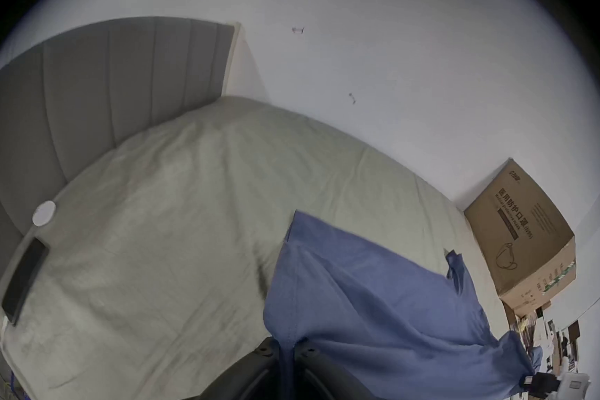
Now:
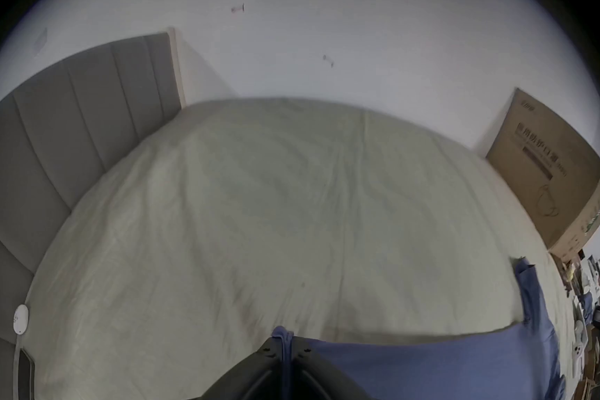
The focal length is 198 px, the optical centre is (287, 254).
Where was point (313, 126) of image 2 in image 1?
[323, 148]
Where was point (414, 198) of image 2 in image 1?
[377, 215]
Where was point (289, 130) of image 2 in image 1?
[305, 146]
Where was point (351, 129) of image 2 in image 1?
[350, 159]
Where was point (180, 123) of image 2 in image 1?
[221, 110]
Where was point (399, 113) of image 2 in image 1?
[396, 156]
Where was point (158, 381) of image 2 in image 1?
[189, 266]
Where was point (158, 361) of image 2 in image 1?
[192, 254]
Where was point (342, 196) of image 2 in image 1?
[328, 199]
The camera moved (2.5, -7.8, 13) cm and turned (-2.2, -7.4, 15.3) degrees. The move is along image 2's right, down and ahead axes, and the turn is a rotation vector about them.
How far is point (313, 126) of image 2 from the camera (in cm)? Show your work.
In image 1: (323, 148)
Lens distortion: too large to triangulate
Depth: about 41.6 cm
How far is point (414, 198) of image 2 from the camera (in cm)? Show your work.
In image 1: (377, 215)
Lens distortion: too large to triangulate
Depth: about 28.0 cm
